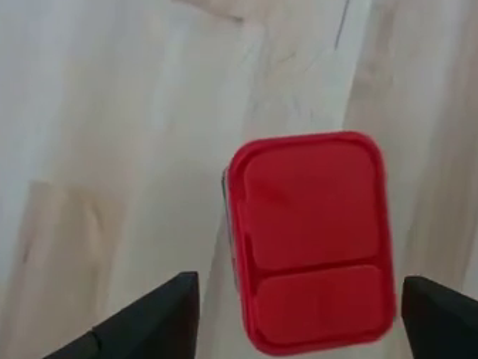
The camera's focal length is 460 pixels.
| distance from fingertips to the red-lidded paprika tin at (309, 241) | 2.9 centimeters |
